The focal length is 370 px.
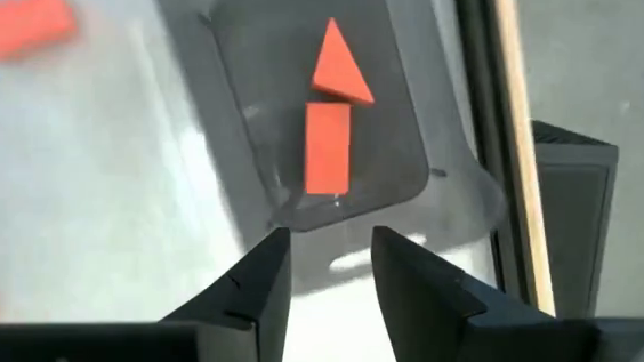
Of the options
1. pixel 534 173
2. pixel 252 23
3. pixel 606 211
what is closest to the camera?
pixel 252 23

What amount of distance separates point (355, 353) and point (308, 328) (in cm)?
4.4

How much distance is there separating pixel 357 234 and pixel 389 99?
0.336 ft

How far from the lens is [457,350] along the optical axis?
0.064 m

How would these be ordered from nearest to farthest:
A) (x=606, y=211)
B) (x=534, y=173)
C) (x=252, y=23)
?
(x=252, y=23) → (x=534, y=173) → (x=606, y=211)

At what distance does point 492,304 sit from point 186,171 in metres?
0.243

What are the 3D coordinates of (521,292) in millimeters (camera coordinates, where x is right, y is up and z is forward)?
(154, -87, 293)

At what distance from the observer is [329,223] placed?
0.922ft

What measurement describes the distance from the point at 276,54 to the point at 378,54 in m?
0.072

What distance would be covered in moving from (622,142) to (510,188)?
1.239 m

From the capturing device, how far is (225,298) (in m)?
0.065

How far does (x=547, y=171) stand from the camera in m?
0.661

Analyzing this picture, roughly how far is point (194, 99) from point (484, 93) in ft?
0.677

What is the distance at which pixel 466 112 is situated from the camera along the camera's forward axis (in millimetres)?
276

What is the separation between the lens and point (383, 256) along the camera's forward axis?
0.102 m

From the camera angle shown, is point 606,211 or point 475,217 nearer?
point 475,217

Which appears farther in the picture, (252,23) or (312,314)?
(312,314)

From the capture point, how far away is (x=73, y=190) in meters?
0.264

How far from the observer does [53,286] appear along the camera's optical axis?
27.1 cm

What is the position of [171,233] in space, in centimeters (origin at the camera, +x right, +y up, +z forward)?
(-11.3, -4.0, 27.4)

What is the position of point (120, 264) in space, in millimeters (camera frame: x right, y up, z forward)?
(-154, -63, 274)

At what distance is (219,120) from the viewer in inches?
10.48

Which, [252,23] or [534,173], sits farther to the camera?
[534,173]
